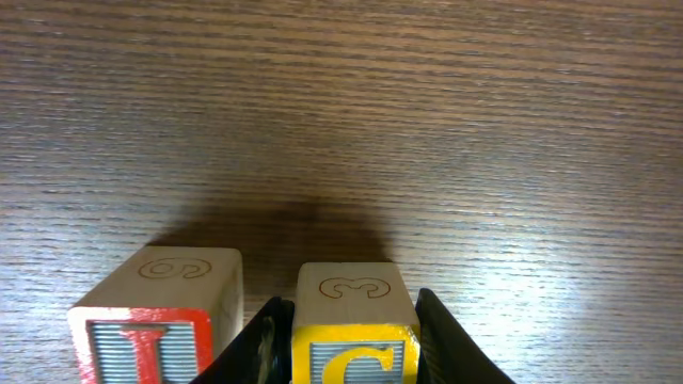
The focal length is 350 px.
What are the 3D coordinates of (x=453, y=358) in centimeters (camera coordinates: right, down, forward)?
(2.0, 2.9, 6.1)

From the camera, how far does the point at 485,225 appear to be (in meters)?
0.105

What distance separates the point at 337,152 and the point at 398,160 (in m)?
0.017

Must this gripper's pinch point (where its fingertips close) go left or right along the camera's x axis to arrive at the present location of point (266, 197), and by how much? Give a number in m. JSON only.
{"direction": "left", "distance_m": 0.021}

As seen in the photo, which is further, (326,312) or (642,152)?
(642,152)

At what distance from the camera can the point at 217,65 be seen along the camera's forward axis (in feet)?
0.294

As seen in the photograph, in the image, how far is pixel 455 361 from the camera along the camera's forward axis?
60 millimetres

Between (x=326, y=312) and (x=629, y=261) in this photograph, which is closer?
(x=326, y=312)

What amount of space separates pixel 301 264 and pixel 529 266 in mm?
72

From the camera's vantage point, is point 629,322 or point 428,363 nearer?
point 428,363

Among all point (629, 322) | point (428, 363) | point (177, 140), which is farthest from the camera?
point (629, 322)

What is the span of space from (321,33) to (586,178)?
8.7 cm

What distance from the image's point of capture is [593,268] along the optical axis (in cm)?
11.1

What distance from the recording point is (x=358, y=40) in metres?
0.089

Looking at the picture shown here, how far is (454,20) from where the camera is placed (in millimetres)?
88

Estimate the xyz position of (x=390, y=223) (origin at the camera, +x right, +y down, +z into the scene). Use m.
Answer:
(0.014, 0.009, 0.104)

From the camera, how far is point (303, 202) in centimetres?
10.1

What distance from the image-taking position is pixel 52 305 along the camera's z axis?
0.107m

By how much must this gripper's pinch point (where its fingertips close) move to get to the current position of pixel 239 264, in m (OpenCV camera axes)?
(-0.029, -0.013, 0.006)

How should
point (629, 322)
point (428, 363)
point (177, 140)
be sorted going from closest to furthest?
1. point (428, 363)
2. point (177, 140)
3. point (629, 322)

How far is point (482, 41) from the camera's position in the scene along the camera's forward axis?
0.090 metres

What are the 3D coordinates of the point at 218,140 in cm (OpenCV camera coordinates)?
(-3.4, -1.4, 9.5)

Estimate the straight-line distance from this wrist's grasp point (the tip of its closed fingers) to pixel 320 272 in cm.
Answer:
1.3

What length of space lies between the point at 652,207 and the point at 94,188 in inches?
6.53

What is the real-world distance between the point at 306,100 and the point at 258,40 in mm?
19

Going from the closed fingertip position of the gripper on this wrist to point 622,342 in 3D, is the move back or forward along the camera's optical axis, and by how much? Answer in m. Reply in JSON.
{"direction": "forward", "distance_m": 0.024}

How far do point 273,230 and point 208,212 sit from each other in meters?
0.019
